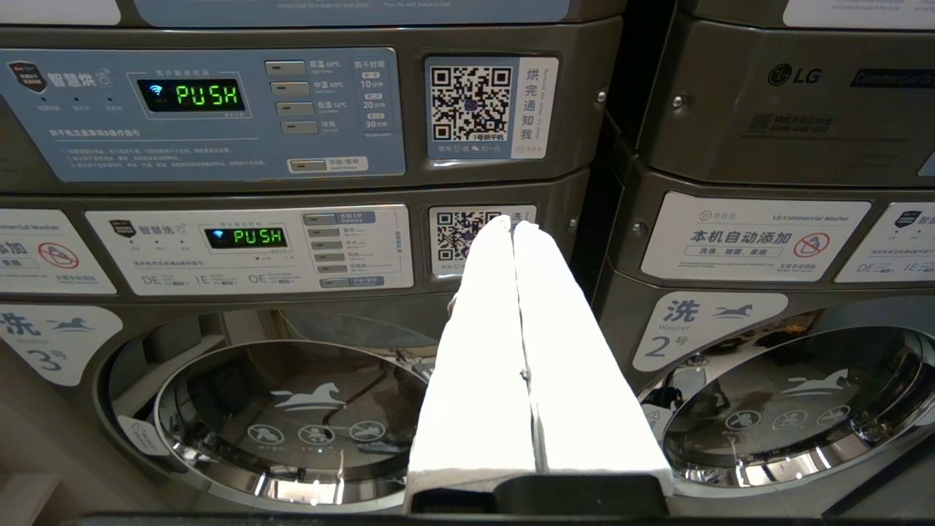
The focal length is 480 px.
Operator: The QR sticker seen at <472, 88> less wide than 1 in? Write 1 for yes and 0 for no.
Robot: 0
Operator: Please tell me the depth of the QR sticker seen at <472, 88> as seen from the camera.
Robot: 0.365 m
